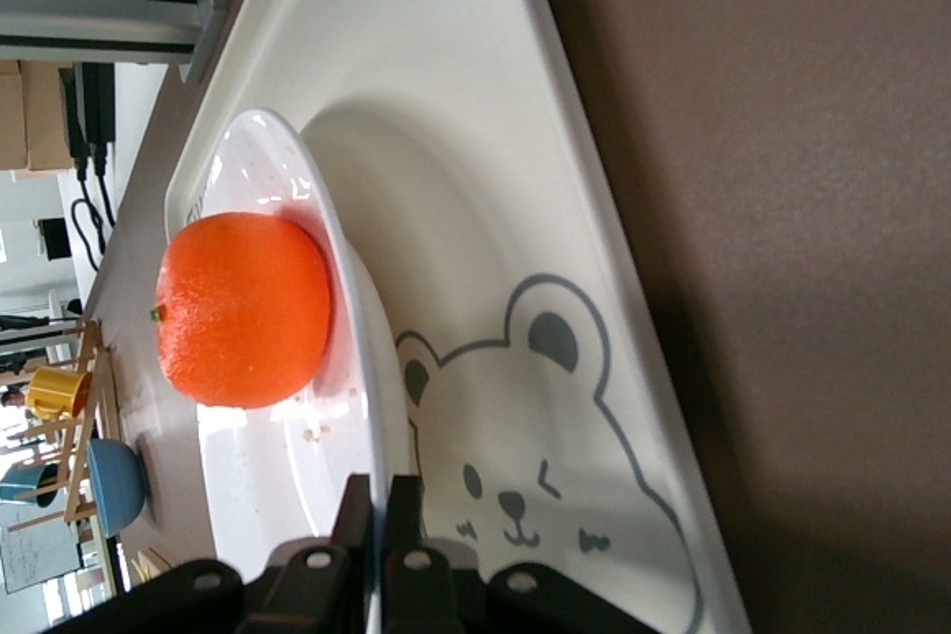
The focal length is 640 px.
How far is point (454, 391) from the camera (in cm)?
20.0
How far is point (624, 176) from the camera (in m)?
0.14
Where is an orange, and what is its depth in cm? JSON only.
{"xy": [240, 312], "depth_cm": 19.8}
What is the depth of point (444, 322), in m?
0.20
